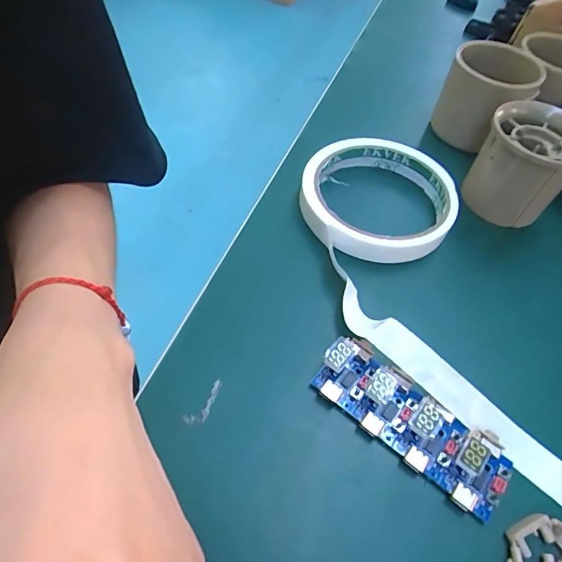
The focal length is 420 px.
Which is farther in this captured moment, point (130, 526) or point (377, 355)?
point (377, 355)

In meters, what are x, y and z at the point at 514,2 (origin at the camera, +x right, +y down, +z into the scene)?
(0.251, -0.300, 0.455)

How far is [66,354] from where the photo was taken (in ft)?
0.50

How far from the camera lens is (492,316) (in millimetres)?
304

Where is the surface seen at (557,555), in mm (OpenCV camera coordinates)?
(106, 105, 162)

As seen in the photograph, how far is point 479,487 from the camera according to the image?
0.17 metres

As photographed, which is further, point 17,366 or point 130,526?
point 17,366

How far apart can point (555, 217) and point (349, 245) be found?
144mm

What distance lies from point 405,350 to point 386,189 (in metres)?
0.14

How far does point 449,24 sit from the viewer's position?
43.7 centimetres

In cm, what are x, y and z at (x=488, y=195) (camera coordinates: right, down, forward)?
(12.7, -5.2, 25.9)

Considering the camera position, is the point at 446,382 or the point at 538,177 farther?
the point at 538,177

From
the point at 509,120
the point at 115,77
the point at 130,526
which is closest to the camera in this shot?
the point at 130,526

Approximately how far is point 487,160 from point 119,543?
0.829ft

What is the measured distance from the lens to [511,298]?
0.964ft

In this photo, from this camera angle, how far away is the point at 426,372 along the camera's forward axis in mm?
183

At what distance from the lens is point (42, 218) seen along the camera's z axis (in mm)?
226

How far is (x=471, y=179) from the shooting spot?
26.4 centimetres

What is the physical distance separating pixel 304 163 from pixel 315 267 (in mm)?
71

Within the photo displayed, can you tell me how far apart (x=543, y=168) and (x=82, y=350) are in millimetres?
241

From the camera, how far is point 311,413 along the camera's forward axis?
19.0 centimetres

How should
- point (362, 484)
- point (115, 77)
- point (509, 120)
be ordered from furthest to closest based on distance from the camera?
1. point (509, 120)
2. point (115, 77)
3. point (362, 484)

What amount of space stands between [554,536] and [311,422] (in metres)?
0.10
